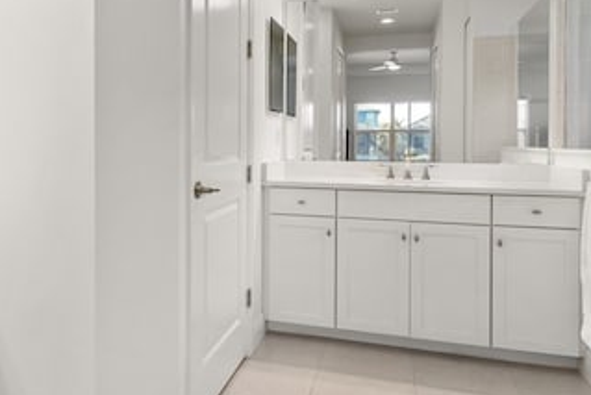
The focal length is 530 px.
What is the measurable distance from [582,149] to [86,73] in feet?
7.66

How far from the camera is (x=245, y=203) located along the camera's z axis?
8.54ft

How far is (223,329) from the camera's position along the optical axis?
7.66 feet

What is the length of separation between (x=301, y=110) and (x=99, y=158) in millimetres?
1924

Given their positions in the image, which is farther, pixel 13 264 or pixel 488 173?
pixel 488 173

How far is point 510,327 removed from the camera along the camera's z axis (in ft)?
9.32

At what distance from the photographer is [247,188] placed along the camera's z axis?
263 centimetres

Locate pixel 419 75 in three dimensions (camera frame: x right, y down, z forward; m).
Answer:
(0.70, -0.73, 3.22)

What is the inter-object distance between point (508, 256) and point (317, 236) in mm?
904

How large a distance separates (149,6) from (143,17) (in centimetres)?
4

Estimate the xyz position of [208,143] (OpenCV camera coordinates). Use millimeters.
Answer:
(-343, -210, 2021)

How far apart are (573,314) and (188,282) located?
6.22 feet

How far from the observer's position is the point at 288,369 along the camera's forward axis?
2.67 meters

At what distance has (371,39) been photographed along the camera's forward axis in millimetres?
3292

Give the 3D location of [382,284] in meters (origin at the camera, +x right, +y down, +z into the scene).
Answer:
(0.42, 0.43, 2.91)

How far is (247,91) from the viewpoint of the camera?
2492 mm

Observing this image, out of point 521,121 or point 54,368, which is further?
point 521,121

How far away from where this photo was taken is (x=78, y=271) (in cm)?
157

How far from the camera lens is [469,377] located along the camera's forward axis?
9.04 feet

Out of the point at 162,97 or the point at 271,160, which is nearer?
the point at 162,97

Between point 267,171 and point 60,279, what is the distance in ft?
5.06
